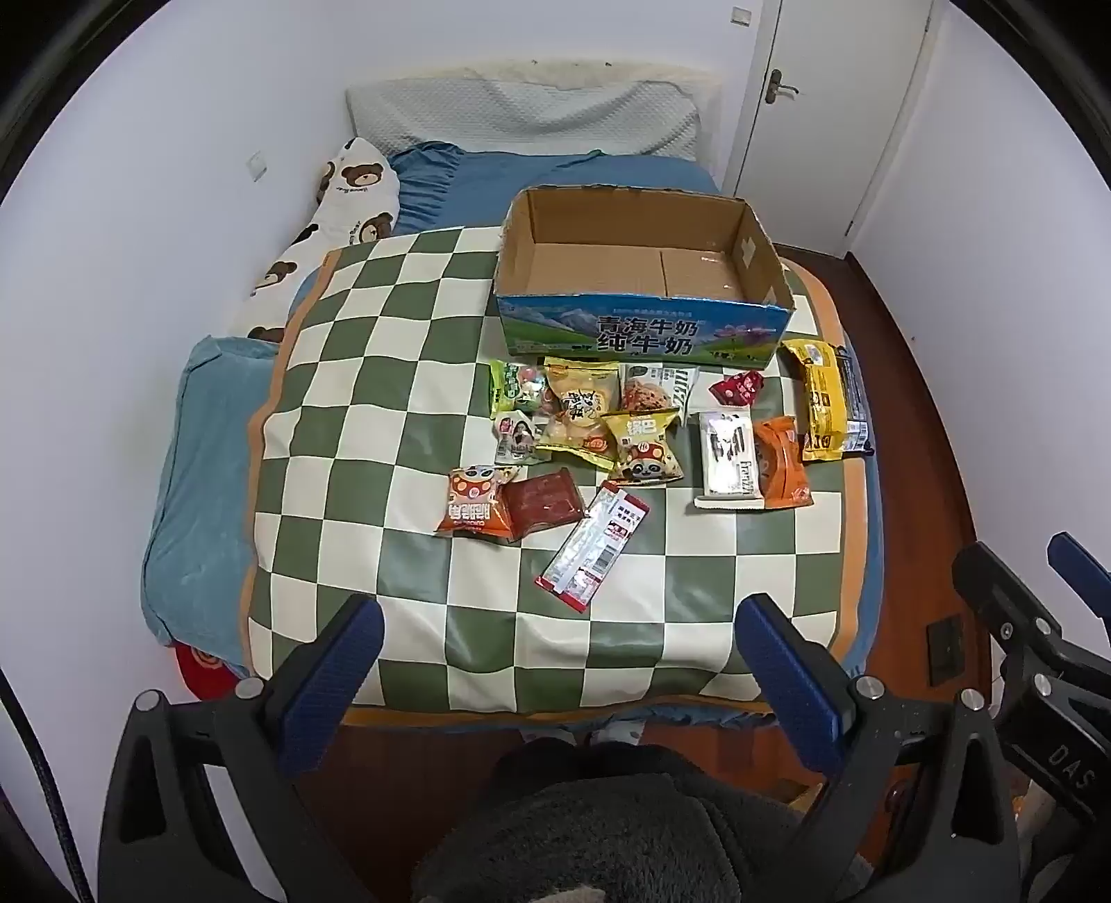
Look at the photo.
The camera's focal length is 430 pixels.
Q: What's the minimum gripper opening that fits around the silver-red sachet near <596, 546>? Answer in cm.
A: 5.2 cm
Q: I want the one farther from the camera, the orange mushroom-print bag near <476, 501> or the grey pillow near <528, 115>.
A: the grey pillow
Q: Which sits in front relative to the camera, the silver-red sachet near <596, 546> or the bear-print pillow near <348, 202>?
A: the silver-red sachet
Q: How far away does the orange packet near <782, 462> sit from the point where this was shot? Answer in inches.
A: 17.3 in
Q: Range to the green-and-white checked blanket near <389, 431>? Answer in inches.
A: 18.4 in
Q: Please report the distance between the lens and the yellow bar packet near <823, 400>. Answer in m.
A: 0.445 m
